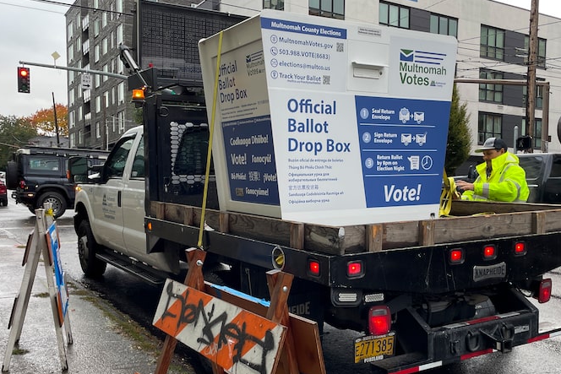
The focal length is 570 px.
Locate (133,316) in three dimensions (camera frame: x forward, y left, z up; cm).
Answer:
(620, 160, -140)

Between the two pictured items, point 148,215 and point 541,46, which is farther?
point 541,46

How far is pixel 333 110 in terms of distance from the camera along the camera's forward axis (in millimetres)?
3600

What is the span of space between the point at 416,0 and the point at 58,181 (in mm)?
26423

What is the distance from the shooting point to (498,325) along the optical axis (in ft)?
12.7

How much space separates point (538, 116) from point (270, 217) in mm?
44414

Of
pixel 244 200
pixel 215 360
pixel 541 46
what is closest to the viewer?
pixel 215 360

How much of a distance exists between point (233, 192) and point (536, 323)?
242 centimetres

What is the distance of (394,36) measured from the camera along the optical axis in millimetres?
3789

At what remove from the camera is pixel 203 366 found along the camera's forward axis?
14.7 ft

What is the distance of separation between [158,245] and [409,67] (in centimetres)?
283

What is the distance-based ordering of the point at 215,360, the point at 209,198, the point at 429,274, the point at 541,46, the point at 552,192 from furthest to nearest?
the point at 541,46
the point at 552,192
the point at 209,198
the point at 429,274
the point at 215,360

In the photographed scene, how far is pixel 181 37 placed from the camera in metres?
6.51

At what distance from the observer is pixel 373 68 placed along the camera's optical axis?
3.76 metres

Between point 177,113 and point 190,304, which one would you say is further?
point 177,113

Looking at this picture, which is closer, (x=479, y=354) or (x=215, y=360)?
(x=215, y=360)

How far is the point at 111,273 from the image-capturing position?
28.7ft

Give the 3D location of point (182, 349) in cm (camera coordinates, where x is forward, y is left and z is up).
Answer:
(504, 87, -143)

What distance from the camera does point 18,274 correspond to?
27.4ft

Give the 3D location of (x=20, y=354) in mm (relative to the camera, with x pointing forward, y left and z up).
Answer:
(4758, 2153, -1386)

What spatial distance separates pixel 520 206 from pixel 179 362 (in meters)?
3.21

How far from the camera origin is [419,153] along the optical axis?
3.98 m

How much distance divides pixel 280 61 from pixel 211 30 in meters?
3.48
